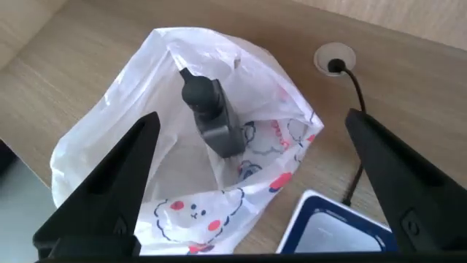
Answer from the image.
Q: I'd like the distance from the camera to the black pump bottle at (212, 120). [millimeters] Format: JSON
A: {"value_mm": 243}
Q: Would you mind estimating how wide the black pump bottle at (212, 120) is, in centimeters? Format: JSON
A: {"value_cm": 4.0}
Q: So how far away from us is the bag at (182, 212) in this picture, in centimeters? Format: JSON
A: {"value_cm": 23.6}
